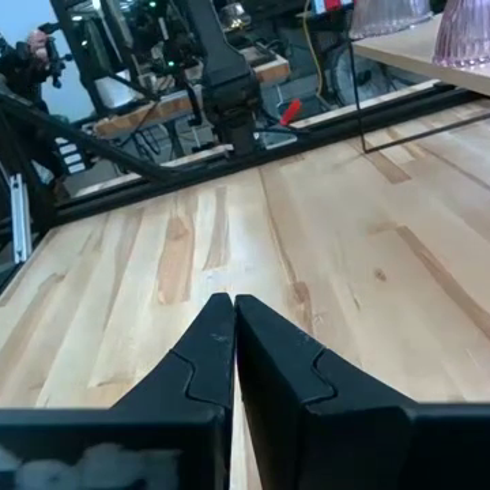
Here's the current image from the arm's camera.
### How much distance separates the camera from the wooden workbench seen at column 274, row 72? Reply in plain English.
159.6 centimetres or so.

